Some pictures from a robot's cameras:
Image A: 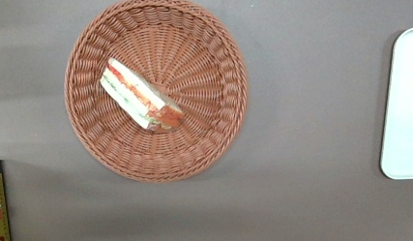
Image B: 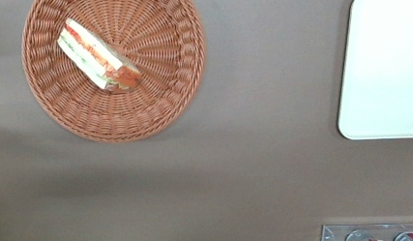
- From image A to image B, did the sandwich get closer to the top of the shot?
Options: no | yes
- yes
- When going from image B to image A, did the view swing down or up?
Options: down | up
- up
